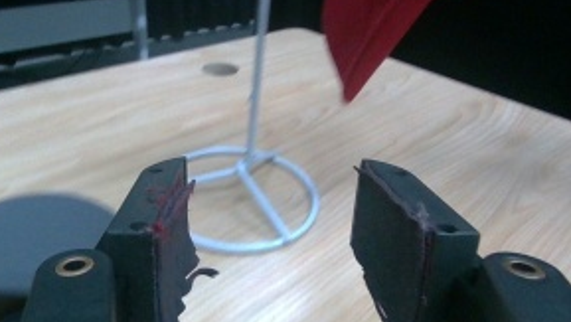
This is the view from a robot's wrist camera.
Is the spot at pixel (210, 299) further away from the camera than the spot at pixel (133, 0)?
no
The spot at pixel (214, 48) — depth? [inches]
About 25.9 inches.
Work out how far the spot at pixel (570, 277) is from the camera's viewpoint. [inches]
The depth is 12.6 inches.
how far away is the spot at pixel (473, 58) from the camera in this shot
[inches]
Its depth is about 56.5 inches.
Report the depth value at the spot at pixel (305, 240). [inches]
12.6 inches, roughly.
